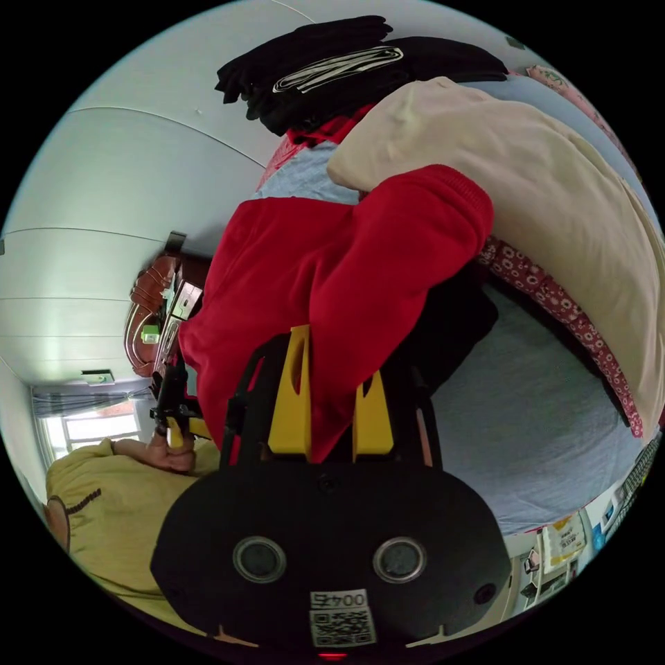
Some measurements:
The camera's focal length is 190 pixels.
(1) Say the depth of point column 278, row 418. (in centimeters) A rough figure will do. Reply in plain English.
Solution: Point column 278, row 418 sits 7cm from the camera.
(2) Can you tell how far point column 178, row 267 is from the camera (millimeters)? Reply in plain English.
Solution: Point column 178, row 267 lies at roughly 827mm from the camera.
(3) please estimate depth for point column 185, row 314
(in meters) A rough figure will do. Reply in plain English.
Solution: Point column 185, row 314 has a depth from the camera of 0.99m.
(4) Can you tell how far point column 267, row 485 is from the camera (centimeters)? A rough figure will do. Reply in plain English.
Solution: The range from the camera to point column 267, row 485 is 4cm.
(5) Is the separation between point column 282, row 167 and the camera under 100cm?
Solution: Yes
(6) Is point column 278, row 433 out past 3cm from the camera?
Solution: Yes
